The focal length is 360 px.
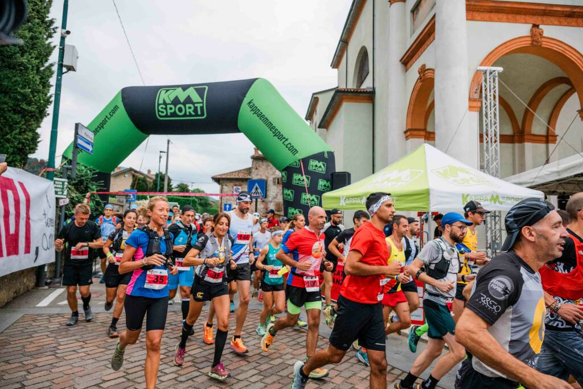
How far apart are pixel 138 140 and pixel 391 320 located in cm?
1030

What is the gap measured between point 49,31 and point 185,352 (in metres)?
18.1

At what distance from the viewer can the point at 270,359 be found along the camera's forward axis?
16.4 feet

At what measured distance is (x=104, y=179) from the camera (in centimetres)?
1320

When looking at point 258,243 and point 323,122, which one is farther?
point 323,122

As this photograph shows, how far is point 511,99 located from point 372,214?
1570 cm

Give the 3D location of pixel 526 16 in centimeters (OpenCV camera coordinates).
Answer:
(697, -526, 1066)

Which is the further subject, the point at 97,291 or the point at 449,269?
the point at 97,291

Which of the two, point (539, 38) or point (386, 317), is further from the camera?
point (539, 38)

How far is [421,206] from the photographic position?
6.05m

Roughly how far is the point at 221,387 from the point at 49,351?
2.75m

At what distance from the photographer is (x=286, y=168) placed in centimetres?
1072

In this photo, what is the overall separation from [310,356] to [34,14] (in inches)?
727

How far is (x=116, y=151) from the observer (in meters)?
12.5

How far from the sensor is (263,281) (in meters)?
6.22

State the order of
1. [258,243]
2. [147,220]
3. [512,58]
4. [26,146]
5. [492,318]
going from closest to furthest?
[492,318]
[147,220]
[258,243]
[512,58]
[26,146]

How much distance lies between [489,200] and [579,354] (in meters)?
3.61

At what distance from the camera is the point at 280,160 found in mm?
10836

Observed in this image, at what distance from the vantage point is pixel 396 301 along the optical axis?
210 inches

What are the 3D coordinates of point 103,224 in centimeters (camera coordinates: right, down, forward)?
(-538, 86, 1029)

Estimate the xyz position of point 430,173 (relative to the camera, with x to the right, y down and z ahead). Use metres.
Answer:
(2.55, -0.38, 6.61)

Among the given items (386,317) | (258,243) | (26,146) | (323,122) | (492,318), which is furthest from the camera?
(323,122)

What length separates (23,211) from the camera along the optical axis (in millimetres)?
6914
